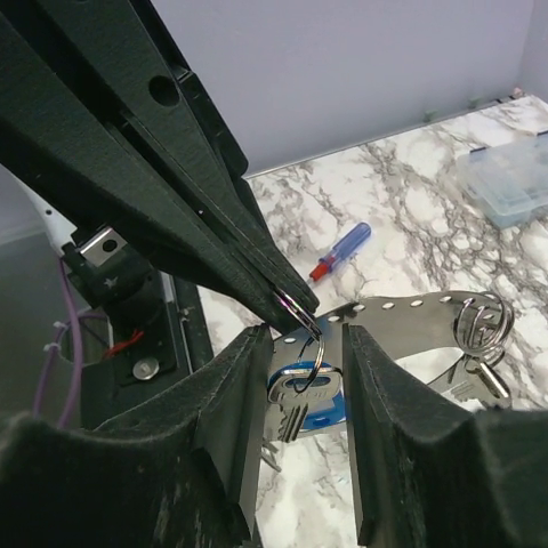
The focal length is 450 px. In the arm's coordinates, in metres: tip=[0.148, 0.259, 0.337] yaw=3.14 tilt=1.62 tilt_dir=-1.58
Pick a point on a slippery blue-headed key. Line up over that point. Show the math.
Slippery blue-headed key: pixel (313, 389)
Going straight down, the gripper lands at: (311, 354)
Gap right in the image ≈ -0.001 m
Gap up in the image ≈ -0.007 m
Image right, in the arm's axes = (cos(yaw), sin(yaw)) = (cos(3.14), sin(3.14)) = (-1.000, 0.002)
Image up, in the arm's axes = (-sin(yaw), cos(yaw)) = (-0.002, -1.000)
Move = gap right × image right + gap up × image up = -0.001 × (-1.000, 0.002) + (-0.007) × (-0.002, -1.000) = (0.001, 0.007) m
New position = tip + move = (0.148, 0.259) + (0.001, 0.007) = (0.149, 0.266) m
Length of the move = √(0.001² + 0.007²) = 0.007 m
Lined up to begin with (within 0.02 m)? 0.007 < 0.02, so yes
